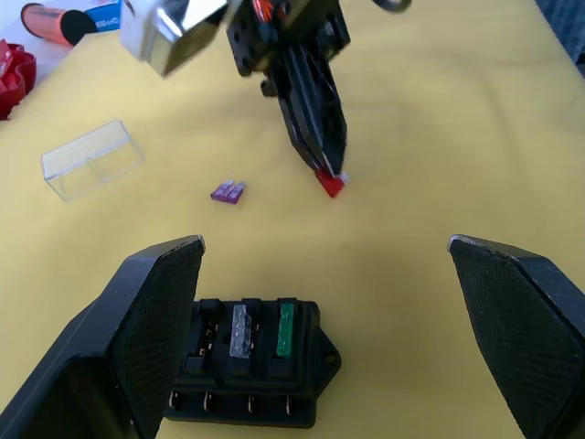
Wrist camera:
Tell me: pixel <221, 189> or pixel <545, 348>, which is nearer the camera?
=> pixel <545, 348>
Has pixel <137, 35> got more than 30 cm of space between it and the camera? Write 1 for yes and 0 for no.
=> 0
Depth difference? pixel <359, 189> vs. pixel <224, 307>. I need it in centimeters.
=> 6.0 cm
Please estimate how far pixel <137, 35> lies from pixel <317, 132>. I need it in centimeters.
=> 10.2 cm
